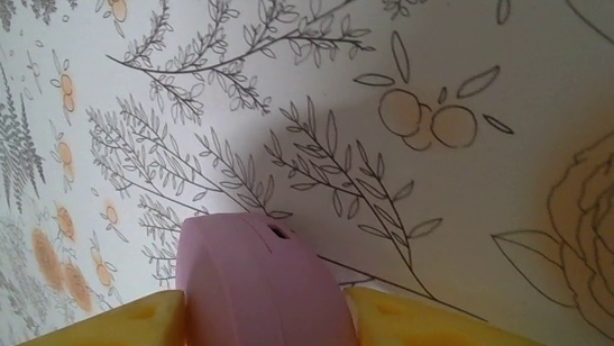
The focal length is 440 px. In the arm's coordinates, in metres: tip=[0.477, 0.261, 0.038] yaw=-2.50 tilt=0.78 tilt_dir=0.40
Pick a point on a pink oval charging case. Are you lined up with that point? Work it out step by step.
Pink oval charging case: pixel (267, 311)
Going straight down, the gripper lands at: (265, 309)
Gap right in the picture: about 0.009 m
Gap up in the picture: about 0.008 m
Picture right, in the arm's axes = (cos(yaw), sin(yaw)) = (cos(-2.50), sin(-2.50)) = (-0.801, -0.598)
Picture up, in the arm's axes = (-sin(yaw), cos(yaw)) = (0.598, -0.801)
Move = gap right * picture right + gap up * picture up = 0.009 * (-0.801, -0.598) + 0.008 * (0.598, -0.801) = (-0.002, -0.012) m
Target = tip + move = (0.477, 0.261) + (-0.002, -0.012) = (0.475, 0.249) m
Distance to move = sqrt((-0.002)^2 + (-0.012)^2) = 0.012 m
Lined up (within 0.02 m)? 0.012 < 0.02, so yes
